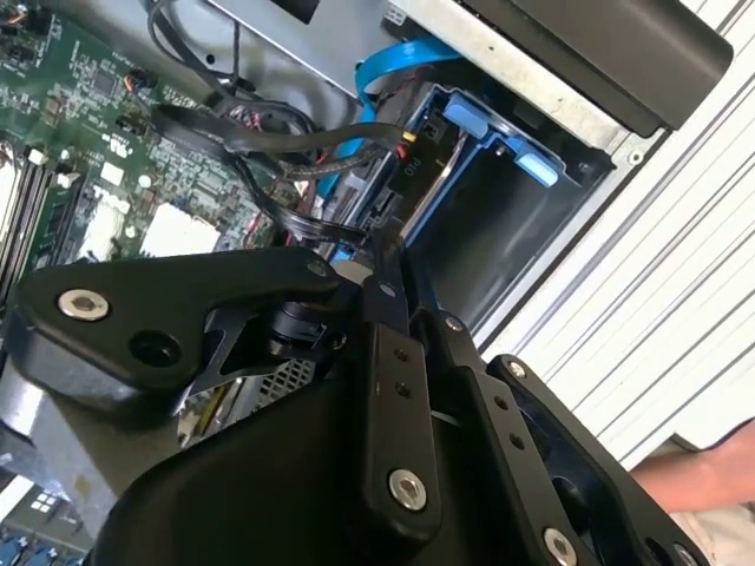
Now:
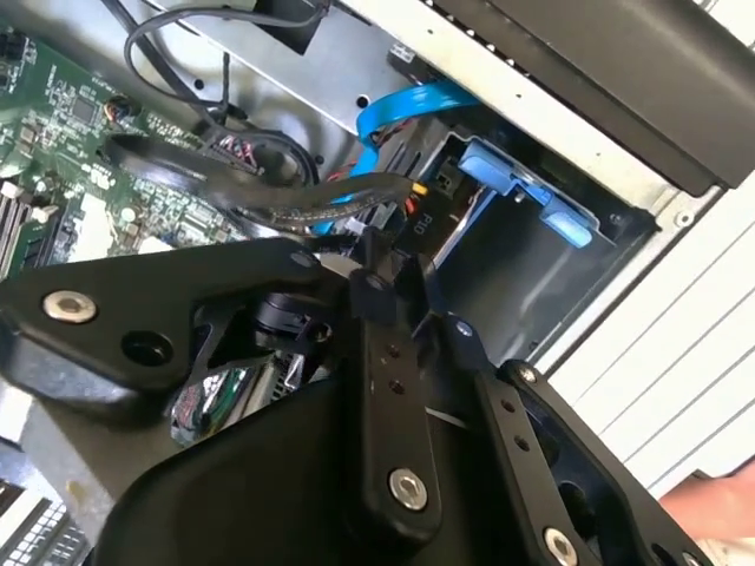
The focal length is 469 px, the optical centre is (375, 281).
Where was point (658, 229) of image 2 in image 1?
[614, 167]
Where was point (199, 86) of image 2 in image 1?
[211, 61]
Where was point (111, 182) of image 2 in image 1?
[129, 150]
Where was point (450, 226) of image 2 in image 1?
[436, 170]
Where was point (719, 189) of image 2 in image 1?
[664, 131]
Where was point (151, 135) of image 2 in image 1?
[168, 105]
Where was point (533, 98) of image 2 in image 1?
[503, 50]
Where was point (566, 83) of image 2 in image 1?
[531, 36]
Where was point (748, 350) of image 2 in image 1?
[724, 314]
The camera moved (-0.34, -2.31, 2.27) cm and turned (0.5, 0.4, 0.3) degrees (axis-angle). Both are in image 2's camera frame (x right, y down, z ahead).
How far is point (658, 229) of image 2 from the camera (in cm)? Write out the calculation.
Same point in image 1: (614, 167)
Lens distortion: small
With the camera's turn undone = (614, 167) rotated by (-0.5, -0.4, -0.3) degrees = (609, 170)
Shift in y = 170 - 229 = -59 px
Pixels from centre = 170 - 281 = -111 px
Depth = (focal length * move down - pixels from centre * move ahead) / shift = (469 * (-2.31) - (-111) * 2.27) / (-59) = (-1083.39 - (-251.97)) / (-59) = -831.42 / (-59) = 14.1 cm
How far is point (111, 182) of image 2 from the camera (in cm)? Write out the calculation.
Same point in image 1: (129, 150)
Lens distortion: small
With the camera's turn undone = (129, 150) rotated by (-0.5, -0.4, -0.3) degrees = (125, 155)
Shift in y = 155 - 182 = -27 px
Pixels from centre = 155 - 281 = -126 px
Depth = (focal length * move down - pixels from centre * move ahead) / shift = (469 * (-2.31) - (-126) * 2.27) / (-27) = (-1083.39 - (-286.02)) / (-27) = -797.37 / (-27) = 29.5 cm
